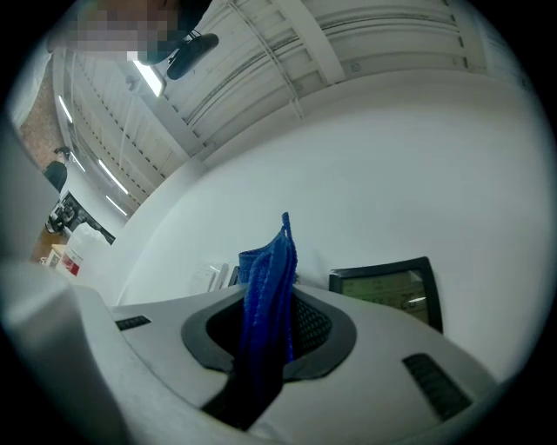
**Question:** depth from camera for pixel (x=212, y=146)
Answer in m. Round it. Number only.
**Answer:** 1.44

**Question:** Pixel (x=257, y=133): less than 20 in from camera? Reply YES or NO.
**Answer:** NO

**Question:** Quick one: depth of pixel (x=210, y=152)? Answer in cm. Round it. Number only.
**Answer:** 141

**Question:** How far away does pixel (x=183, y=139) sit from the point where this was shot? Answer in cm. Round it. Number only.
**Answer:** 123

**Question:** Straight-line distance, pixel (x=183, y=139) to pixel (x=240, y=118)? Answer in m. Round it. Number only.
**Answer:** 0.76

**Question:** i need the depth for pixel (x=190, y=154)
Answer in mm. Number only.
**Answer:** 1322

